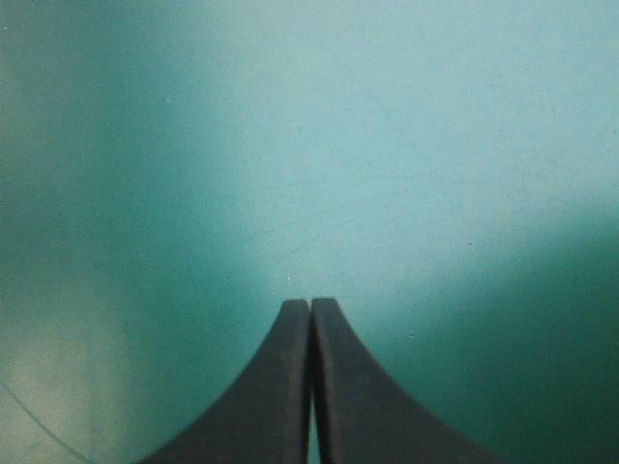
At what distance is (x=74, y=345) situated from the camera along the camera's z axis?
0.965 feet

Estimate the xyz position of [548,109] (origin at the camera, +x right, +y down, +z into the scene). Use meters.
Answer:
(0.179, -0.073, 0.357)

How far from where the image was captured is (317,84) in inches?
13.33

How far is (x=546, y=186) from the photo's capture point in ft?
1.140

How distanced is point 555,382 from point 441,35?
25.7 centimetres

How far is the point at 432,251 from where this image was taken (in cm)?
33.1

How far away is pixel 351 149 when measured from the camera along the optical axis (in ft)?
1.098

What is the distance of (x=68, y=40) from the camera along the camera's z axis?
1.052 ft

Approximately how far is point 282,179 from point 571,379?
0.239 metres

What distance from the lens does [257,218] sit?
0.319m

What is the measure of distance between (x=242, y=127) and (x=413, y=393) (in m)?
0.211

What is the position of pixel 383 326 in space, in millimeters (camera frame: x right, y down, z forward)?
(52, 79, 320)

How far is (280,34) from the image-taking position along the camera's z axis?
0.341 m

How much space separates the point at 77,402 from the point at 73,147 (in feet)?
0.519
